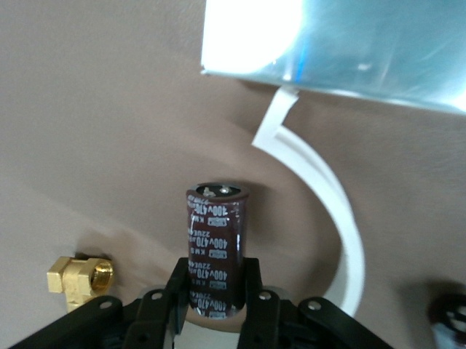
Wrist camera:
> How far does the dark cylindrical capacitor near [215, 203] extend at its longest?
66 millimeters
